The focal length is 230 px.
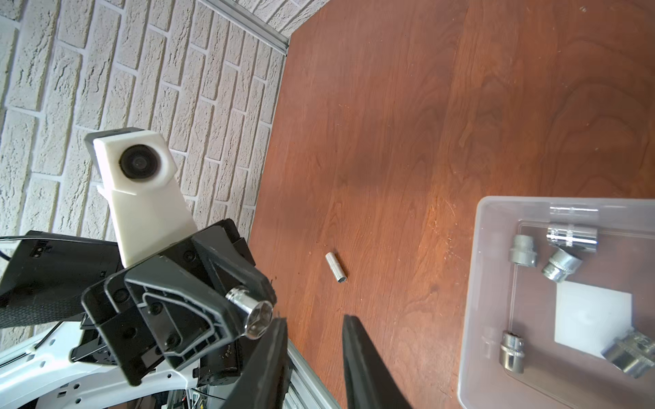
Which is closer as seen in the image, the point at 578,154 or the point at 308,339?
the point at 578,154

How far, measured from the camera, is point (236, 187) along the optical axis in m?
0.75

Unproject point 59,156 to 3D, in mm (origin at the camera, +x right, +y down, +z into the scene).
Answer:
(-595, -95, 532)

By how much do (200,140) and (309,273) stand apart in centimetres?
50.3

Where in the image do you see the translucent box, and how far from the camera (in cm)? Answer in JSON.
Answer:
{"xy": [471, 283], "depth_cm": 17.1}

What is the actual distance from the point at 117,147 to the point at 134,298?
88mm

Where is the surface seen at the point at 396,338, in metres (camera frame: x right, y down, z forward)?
(0.099, 0.158, 0.282)

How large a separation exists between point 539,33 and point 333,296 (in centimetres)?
38.4

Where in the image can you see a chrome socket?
(252, 313)

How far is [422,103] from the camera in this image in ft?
0.99

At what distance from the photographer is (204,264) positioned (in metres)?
0.17

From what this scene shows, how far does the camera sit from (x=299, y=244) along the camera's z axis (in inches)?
19.05

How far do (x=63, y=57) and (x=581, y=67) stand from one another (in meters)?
0.88

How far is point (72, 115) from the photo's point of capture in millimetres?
536

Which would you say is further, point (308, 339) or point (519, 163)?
point (308, 339)

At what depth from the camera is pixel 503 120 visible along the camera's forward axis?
23.0 cm

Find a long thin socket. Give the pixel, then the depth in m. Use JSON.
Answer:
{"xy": [336, 267], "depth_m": 0.368}

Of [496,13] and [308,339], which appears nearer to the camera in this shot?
[496,13]

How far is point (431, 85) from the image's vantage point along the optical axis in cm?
29.6

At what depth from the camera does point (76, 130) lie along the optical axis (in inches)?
21.29
